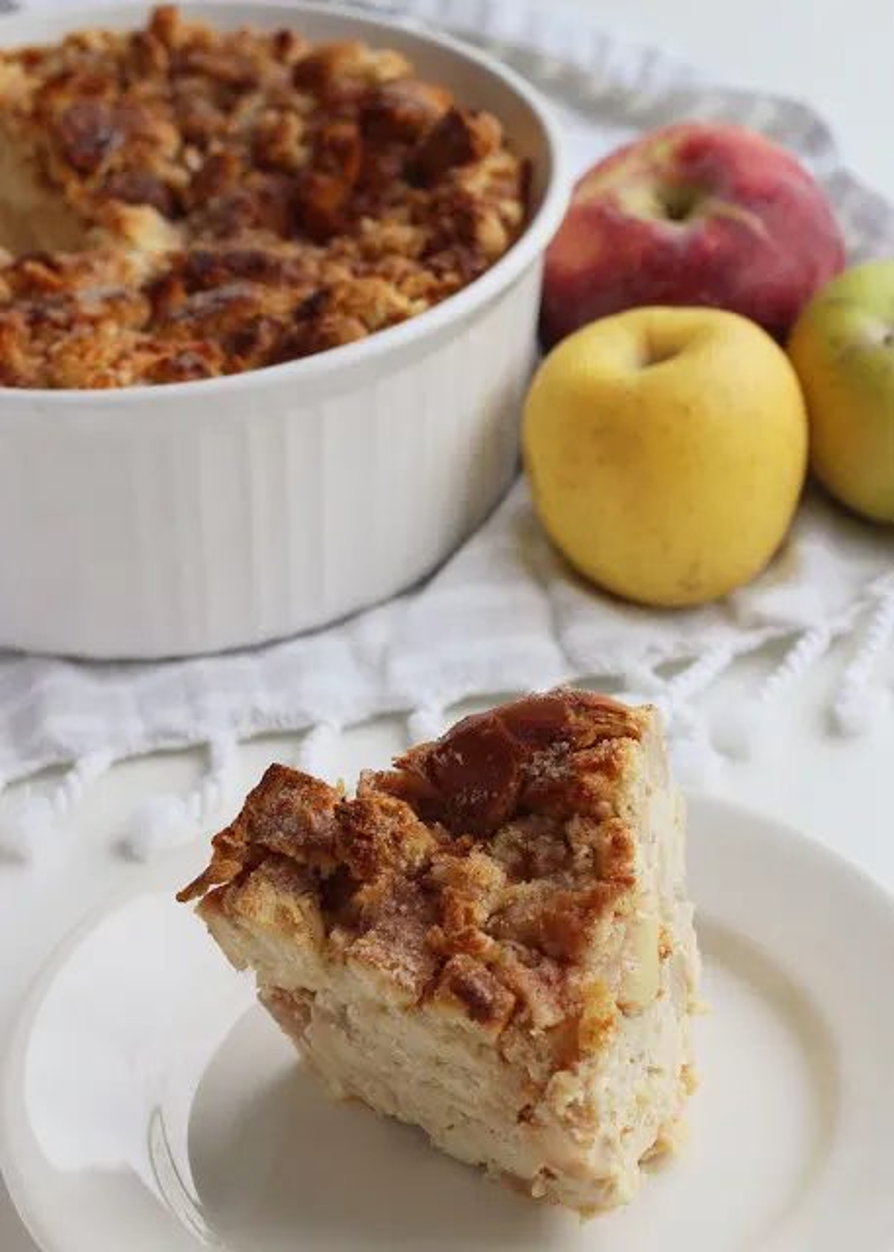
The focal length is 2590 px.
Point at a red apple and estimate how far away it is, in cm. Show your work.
Pixel: (691, 231)
Edge pixels: (546, 255), (828, 212)
Apparent size = √((828 − 546)² + (255 − 212)²) = 285 px
True size ≈ 7.9 cm
Depth = focal length × true size / apparent size = 2590 × 7.9 / 285 = 71.8 cm
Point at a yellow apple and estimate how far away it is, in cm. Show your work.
Pixel: (666, 452)
Edge pixels: (662, 308), (670, 605)
Apparent size = √((670 − 662)² + (605 − 308)²) = 297 px
True size ≈ 7.3 cm
Depth = focal length × true size / apparent size = 2590 × 7.3 / 297 = 63.7 cm
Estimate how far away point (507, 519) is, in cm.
68.2
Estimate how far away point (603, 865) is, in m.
0.462
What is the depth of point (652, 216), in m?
0.721
